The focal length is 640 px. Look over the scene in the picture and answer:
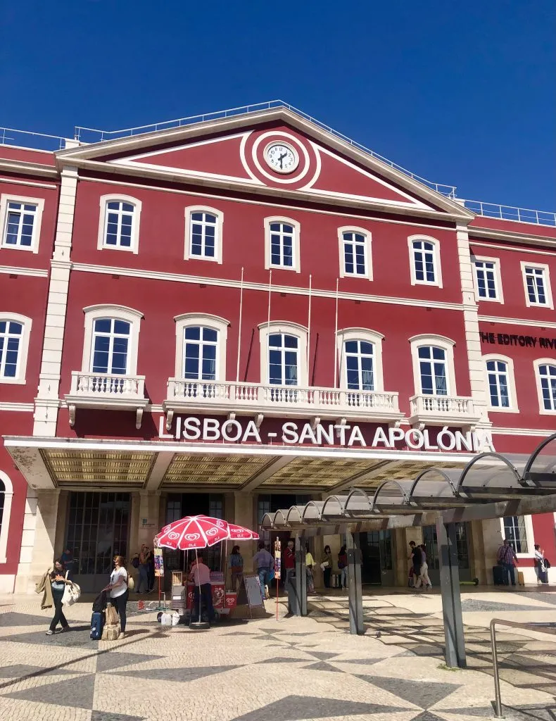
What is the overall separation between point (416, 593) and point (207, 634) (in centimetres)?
993

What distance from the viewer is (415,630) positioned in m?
14.2

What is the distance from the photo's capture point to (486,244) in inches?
1087

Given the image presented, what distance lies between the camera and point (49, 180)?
22719 mm

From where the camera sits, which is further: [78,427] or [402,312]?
[402,312]

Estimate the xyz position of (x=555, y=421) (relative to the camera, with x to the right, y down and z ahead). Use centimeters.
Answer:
(1115, 244, 2567)

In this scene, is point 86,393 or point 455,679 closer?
point 455,679

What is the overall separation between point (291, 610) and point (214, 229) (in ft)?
44.3

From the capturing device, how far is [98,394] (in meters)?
19.4

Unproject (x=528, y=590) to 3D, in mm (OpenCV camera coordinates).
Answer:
(8564, 7865, 21891)

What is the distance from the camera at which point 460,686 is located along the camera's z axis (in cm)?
889

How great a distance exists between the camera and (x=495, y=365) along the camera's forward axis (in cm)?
2573

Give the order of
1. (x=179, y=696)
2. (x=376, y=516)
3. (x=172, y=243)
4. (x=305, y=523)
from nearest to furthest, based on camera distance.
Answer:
(x=179, y=696), (x=376, y=516), (x=305, y=523), (x=172, y=243)

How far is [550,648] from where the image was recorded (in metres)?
12.0

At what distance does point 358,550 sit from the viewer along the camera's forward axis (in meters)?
14.1

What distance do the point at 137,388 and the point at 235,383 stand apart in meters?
3.07

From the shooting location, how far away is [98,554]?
2138 centimetres

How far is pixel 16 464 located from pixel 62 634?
623cm

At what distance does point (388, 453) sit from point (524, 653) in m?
8.45

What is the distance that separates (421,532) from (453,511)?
15.2 meters

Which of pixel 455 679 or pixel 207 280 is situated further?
pixel 207 280

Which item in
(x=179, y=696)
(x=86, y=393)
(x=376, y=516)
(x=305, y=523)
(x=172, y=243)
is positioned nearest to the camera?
(x=179, y=696)

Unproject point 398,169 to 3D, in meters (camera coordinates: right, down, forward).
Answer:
(4.93, -7.81, 26.14)
